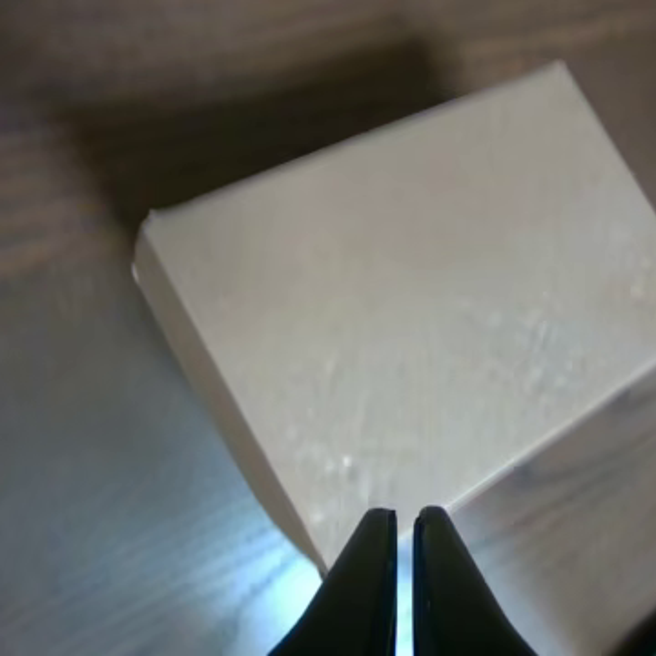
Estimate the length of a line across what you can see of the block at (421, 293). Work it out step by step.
True size ~ 15.0 cm
Opposite edges: (337, 147), (518, 461)
Size in the image = sqrt((518 - 337)**2 + (461 - 147)**2) = 362 px
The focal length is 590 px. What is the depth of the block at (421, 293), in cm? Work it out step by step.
Depth = focal length * true size / size in the image = 590 * 15.0 / 362 = 24.4 cm
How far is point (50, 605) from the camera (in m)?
0.275
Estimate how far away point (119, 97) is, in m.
0.285
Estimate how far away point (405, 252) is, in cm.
23.4
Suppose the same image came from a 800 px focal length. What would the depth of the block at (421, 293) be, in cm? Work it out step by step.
Depth = focal length * true size / size in the image = 800 * 15.0 / 362 = 33.1 cm
